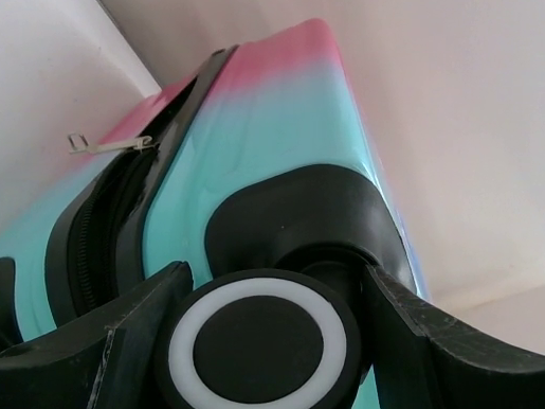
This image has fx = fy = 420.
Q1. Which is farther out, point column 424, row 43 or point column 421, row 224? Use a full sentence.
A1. Seen from the camera, of point column 424, row 43 and point column 421, row 224 the further one is point column 421, row 224.

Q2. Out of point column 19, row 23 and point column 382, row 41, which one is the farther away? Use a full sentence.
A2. Of point column 19, row 23 and point column 382, row 41, the one sitting further away is point column 382, row 41.

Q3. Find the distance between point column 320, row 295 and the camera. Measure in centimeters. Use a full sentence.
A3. Point column 320, row 295 lies at roughly 11 cm from the camera.

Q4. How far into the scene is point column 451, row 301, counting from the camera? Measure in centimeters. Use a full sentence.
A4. The distance from the camera to point column 451, row 301 is 97 cm.

